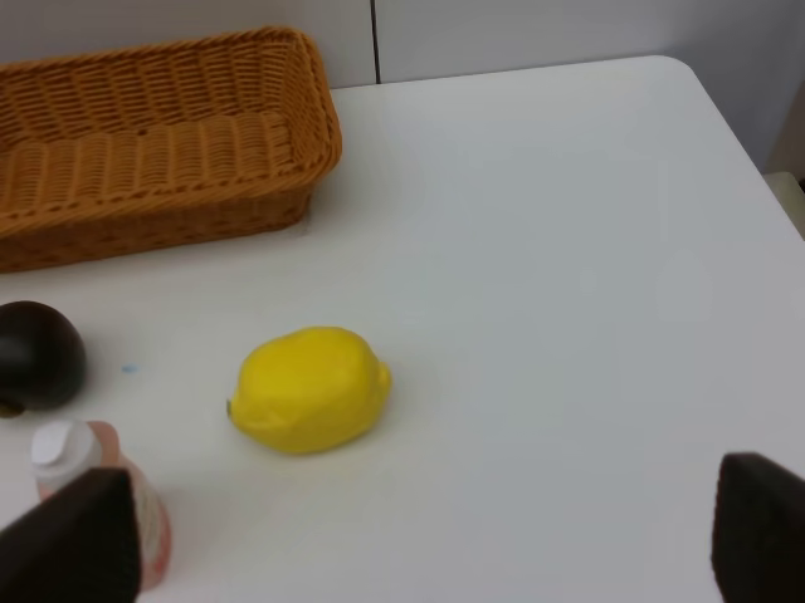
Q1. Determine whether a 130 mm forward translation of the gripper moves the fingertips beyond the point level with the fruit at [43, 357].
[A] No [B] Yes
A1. [A] No

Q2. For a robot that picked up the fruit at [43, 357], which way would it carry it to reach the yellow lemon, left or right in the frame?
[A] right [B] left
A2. [A] right

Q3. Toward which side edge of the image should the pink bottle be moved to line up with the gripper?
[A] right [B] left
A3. [A] right

